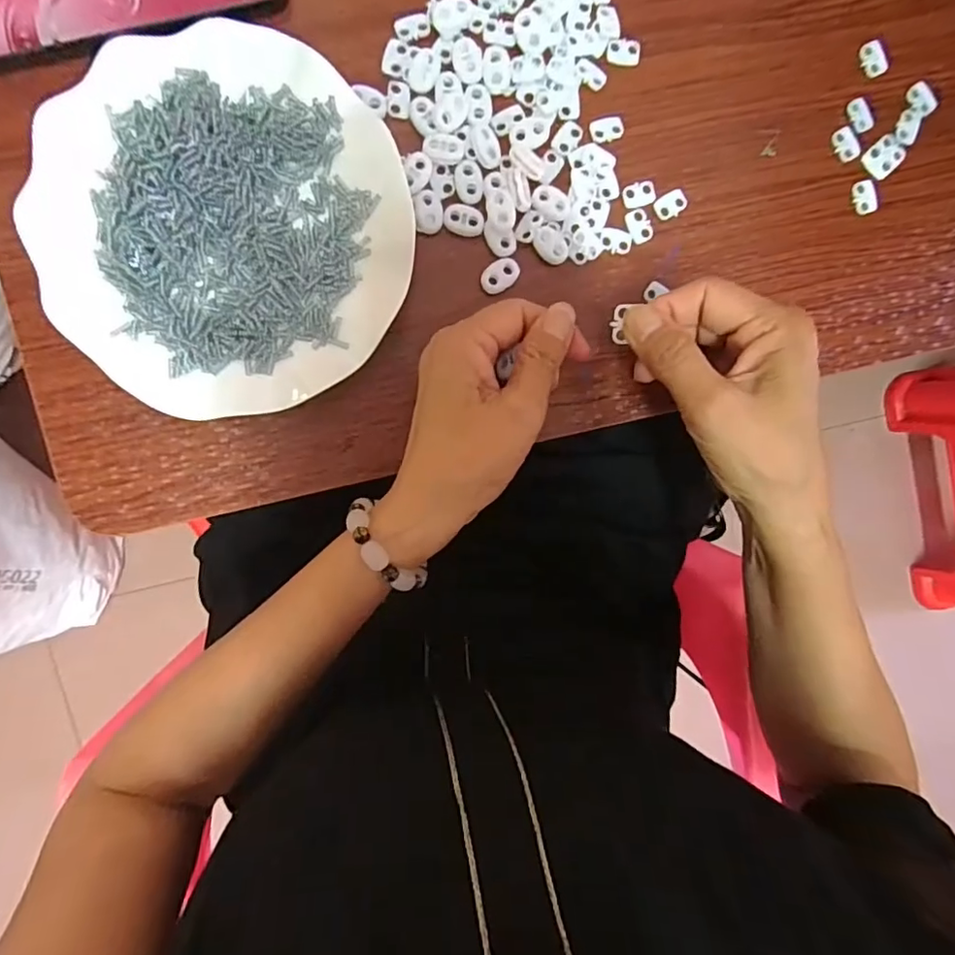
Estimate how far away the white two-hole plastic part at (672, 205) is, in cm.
32.1
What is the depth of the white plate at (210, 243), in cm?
28.8
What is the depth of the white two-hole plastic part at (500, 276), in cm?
31.6
